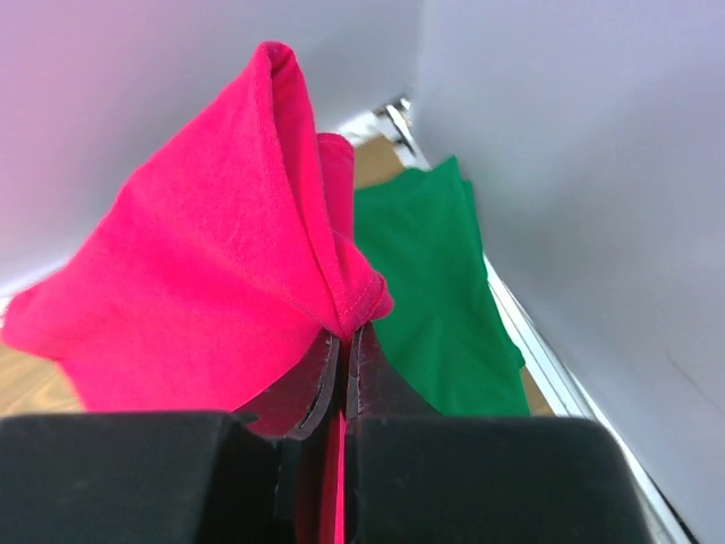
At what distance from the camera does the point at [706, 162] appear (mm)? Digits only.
158

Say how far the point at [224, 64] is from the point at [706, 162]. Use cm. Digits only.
21.7

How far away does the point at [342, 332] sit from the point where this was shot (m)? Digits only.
0.129

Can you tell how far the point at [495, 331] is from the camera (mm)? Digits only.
313

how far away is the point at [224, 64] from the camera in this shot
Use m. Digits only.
0.229

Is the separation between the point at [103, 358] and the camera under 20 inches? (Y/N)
Y

